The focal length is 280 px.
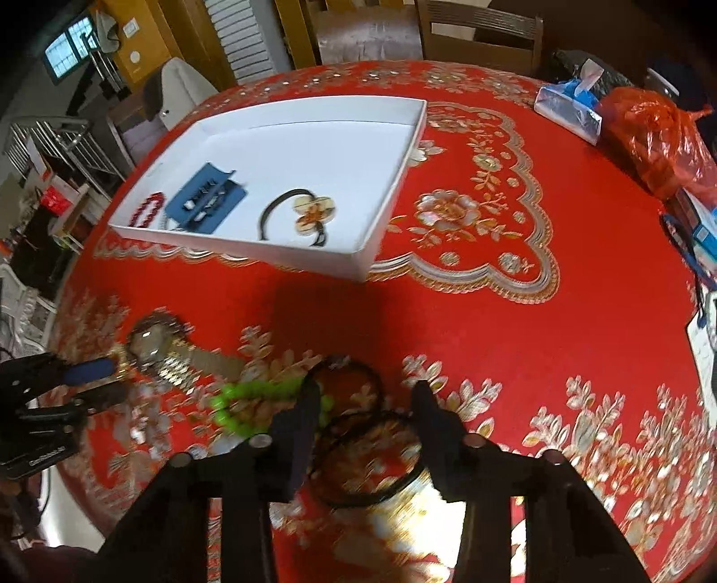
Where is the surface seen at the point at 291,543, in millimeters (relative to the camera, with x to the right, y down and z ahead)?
(-41, 130, 117)

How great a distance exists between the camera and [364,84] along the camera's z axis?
31.2 centimetres

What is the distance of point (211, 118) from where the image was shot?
28.1 centimetres

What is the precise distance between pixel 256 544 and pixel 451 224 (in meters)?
0.20

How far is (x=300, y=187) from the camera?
0.708 feet

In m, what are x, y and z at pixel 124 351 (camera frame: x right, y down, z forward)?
(-0.215, 0.030, 0.181)

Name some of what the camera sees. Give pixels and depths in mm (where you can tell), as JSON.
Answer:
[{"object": "black cords", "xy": [372, 458]}, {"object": "white tray", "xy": [314, 258], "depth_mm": 160}]

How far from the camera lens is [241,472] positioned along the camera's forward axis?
63mm

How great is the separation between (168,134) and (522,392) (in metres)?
0.72

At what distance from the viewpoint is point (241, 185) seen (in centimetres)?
23.2

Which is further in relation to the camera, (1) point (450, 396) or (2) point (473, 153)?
(2) point (473, 153)

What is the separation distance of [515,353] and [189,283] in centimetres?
24.4

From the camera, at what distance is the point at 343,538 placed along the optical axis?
11.6cm

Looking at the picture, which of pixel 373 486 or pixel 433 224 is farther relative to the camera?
pixel 433 224

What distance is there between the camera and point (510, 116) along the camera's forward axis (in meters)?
0.24

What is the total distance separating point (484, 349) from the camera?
0.15 m

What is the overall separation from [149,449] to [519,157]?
416mm

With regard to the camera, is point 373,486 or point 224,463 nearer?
point 224,463
